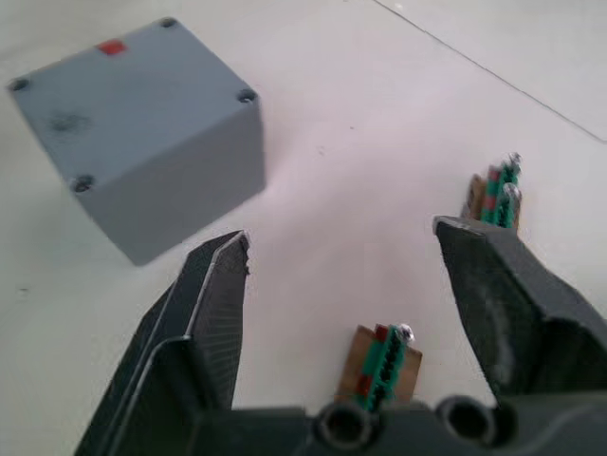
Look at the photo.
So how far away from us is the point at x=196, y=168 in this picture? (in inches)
5.6 inches

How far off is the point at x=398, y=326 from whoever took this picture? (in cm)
15.1 centimeters

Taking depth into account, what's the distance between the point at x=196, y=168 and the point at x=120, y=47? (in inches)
2.6 inches

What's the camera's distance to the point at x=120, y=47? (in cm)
15.6 centimeters

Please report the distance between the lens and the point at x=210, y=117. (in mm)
137 millimeters

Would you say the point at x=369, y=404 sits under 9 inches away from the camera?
yep

